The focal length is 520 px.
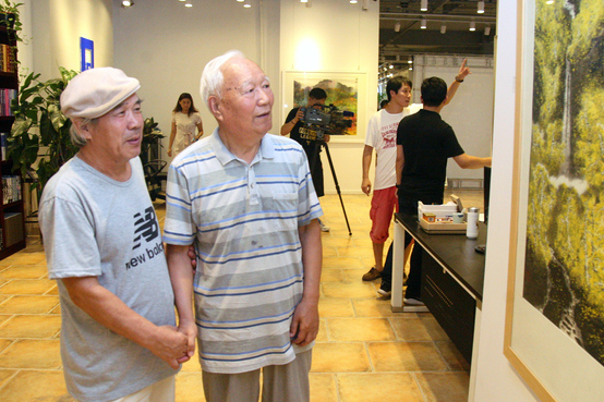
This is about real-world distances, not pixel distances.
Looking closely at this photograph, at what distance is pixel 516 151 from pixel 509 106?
25 centimetres

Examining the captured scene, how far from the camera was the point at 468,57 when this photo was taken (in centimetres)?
1287

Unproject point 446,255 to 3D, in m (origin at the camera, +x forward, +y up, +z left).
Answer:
(2.85, -0.30, -0.80)

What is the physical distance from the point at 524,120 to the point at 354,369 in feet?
6.97

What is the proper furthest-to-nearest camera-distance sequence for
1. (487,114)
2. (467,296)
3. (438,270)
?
(487,114)
(438,270)
(467,296)

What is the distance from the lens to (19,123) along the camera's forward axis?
5.55 m

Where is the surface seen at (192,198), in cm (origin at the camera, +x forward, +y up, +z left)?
(158, 1, 33)

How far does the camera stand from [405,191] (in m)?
4.13

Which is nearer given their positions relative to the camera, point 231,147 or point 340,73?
point 231,147

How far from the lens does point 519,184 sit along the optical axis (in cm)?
161

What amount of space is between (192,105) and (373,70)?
3434 millimetres

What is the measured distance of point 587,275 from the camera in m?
1.19

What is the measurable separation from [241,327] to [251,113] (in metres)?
0.66

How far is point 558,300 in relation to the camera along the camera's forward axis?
1332 mm

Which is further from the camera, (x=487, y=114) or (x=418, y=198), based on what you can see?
(x=487, y=114)

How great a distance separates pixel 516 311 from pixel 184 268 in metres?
1.06

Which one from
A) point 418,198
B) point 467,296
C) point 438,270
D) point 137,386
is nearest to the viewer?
point 137,386

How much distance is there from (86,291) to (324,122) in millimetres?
3910

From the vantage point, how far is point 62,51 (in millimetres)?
7408

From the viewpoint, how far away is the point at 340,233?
6723mm

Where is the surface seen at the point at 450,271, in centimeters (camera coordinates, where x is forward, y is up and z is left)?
(258, -35, -74)

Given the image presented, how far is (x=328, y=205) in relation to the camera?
28.8 feet

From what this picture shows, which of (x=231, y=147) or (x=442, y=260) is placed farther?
(x=442, y=260)
